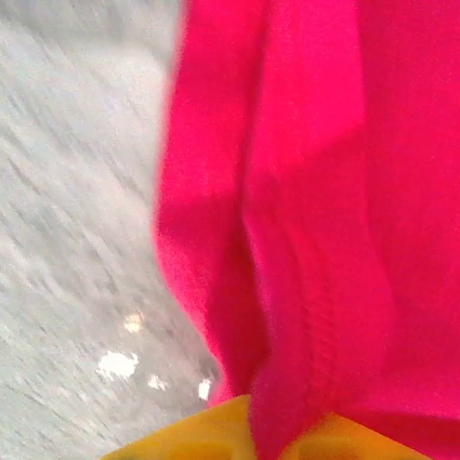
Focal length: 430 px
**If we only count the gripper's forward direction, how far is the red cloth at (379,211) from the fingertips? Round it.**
4 cm ahead.

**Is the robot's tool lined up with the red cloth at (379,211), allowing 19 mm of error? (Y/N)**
N

